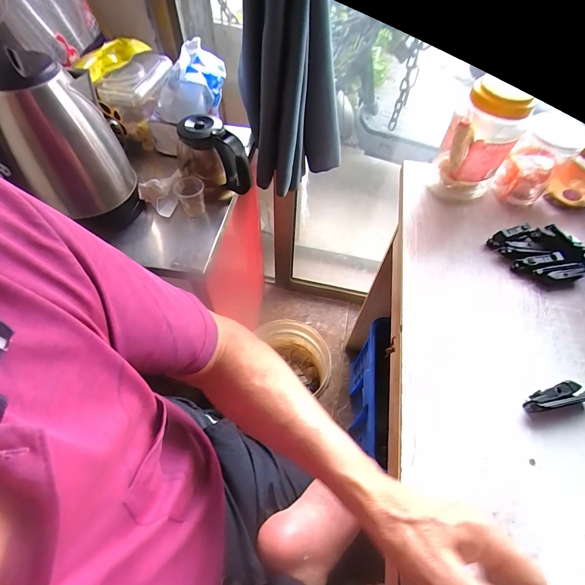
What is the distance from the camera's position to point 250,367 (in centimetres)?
33.3

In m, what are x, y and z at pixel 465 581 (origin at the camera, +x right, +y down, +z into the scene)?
(0.112, 0.186, 0.206)

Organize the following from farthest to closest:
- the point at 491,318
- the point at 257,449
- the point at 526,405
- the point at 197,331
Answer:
1. the point at 257,449
2. the point at 491,318
3. the point at 526,405
4. the point at 197,331

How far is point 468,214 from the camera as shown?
0.535m

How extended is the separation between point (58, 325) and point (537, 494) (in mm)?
442

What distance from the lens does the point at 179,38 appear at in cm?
74.2

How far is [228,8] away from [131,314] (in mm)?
1099

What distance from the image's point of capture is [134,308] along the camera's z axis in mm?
255

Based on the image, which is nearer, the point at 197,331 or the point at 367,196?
the point at 197,331

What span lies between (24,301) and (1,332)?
1.05 inches

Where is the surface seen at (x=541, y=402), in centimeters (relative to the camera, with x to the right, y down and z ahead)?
(27.5, 12.1, 35.0)

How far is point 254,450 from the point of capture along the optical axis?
0.498 meters

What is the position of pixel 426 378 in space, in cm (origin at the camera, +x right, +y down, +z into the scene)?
(16.0, 10.3, 38.1)

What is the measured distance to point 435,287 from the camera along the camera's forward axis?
0.438 metres

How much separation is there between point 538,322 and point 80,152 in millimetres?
697

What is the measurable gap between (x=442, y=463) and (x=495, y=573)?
10.9 cm

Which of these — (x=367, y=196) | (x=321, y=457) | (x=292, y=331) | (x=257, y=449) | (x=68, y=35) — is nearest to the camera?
(x=321, y=457)

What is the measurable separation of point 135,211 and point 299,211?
773 mm

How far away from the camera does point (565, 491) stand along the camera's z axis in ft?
1.047

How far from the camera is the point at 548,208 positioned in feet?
1.784

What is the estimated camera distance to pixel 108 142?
1.703 feet

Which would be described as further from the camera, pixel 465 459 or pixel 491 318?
pixel 491 318

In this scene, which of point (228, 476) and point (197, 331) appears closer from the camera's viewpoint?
point (197, 331)
